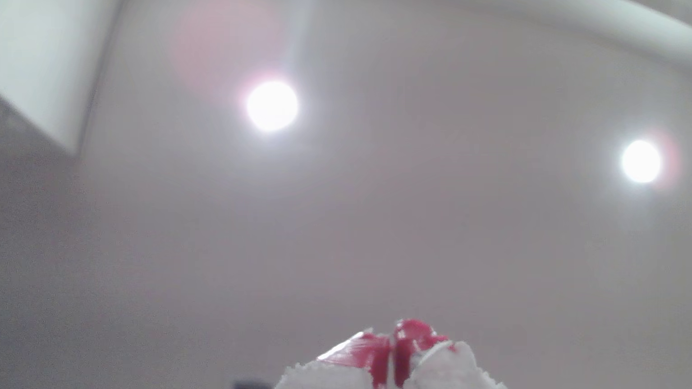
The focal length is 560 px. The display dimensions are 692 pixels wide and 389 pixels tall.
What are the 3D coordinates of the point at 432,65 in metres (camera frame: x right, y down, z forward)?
(0.202, -0.305, 1.266)

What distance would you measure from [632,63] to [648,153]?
10.16 inches

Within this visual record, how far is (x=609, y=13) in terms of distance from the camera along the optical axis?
1.314m

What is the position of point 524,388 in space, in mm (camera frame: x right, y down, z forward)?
(416, 446, 1168)

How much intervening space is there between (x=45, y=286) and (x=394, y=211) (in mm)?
840

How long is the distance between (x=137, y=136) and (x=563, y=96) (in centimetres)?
103.0

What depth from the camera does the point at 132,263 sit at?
1.151 metres

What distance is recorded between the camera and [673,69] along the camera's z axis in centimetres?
132.8

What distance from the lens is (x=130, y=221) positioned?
116.3 cm

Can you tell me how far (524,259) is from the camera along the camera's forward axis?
1.215m

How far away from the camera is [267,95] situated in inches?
48.25

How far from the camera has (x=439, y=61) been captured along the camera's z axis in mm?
1268

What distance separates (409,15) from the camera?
1.279 m

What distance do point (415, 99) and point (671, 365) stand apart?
99.3 cm

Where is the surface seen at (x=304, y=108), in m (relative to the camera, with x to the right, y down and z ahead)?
(-0.092, -0.192, 1.228)

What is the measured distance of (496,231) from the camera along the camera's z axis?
1220mm

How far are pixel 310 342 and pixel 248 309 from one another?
14.9 centimetres

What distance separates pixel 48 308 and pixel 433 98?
3.393 ft
